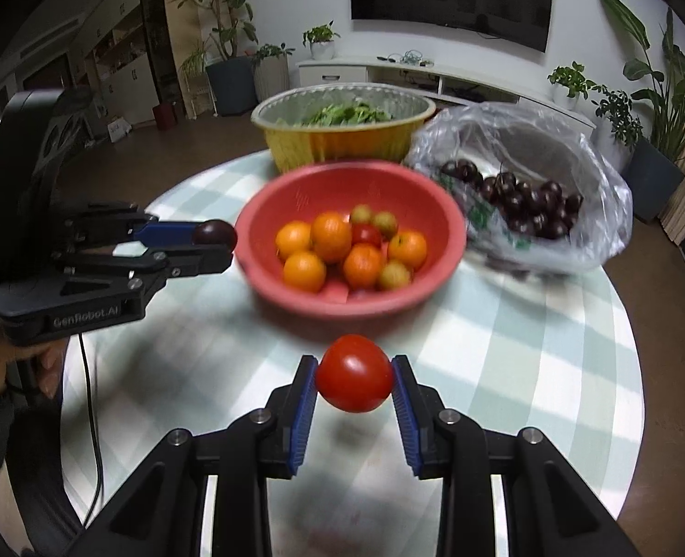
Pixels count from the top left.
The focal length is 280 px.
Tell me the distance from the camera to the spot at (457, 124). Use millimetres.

Roughly 281 millimeters

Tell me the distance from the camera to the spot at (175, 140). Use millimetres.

Roughly 1973 millimeters

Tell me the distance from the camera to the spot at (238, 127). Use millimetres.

Roughly 1898 millimeters

